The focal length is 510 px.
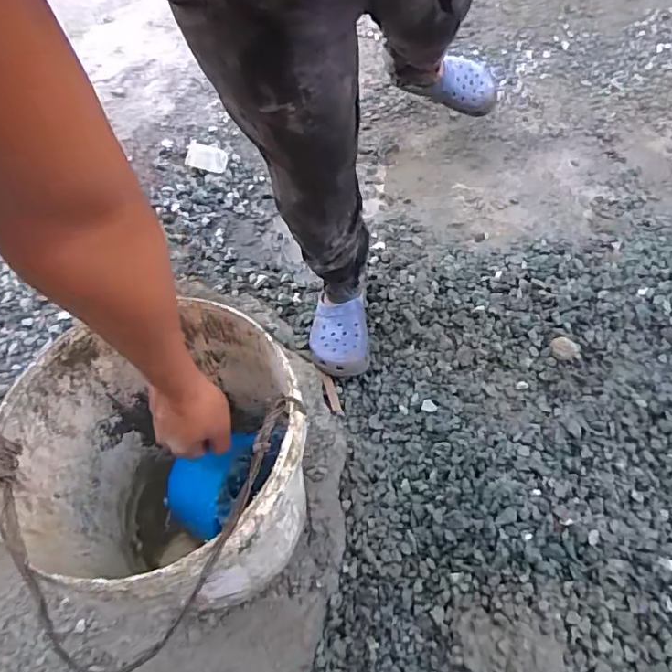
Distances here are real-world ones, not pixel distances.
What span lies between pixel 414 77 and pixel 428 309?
0.53 metres

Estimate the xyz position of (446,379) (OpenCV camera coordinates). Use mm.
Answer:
(207, 78, 938)

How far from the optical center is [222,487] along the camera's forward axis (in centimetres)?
67.6

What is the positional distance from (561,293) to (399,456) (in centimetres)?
47.7

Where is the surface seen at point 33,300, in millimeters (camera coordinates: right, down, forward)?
(-605, -77, 1054)

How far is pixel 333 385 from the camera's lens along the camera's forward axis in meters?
1.01

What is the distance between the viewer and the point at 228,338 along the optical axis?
65.9cm

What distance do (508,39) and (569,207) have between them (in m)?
0.62

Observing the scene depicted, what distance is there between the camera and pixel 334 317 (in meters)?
1.04

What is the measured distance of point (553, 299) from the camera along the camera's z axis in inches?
40.15

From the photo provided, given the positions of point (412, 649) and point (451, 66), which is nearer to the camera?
point (412, 649)

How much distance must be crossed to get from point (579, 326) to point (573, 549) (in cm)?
38.5

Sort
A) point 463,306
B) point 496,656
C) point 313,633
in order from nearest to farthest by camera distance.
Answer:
point 496,656 → point 313,633 → point 463,306

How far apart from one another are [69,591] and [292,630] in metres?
0.41

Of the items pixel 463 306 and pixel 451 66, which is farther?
pixel 451 66

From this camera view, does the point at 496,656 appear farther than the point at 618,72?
No

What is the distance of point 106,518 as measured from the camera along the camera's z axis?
73.2 cm

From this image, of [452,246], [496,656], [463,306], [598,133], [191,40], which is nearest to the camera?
[191,40]

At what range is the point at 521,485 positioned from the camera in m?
0.79

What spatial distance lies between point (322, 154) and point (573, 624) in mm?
728

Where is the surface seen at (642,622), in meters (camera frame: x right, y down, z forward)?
(0.444, 0.409, 0.747)

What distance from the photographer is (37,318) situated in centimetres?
103.9

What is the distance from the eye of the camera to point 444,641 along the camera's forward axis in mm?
741
